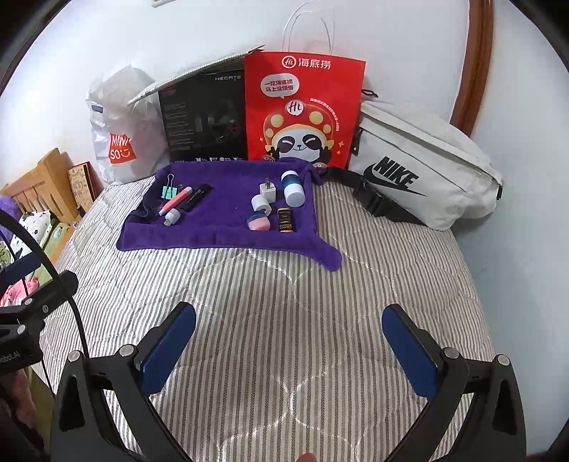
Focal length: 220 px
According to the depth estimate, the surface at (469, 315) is 262 mm from the camera.
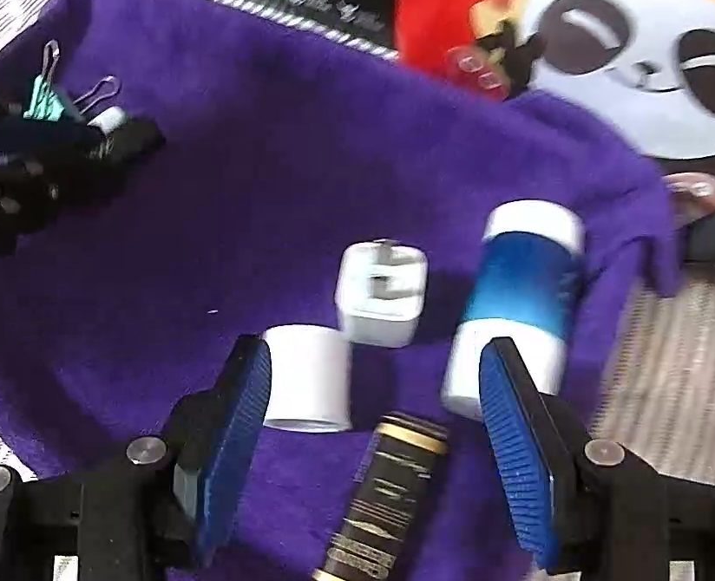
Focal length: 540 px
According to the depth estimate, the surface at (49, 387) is 189 mm from the camera.
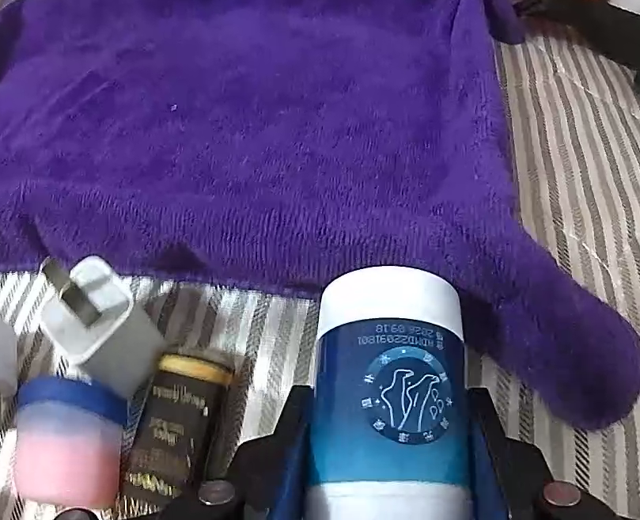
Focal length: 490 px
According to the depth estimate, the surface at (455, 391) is 95 mm from the camera.
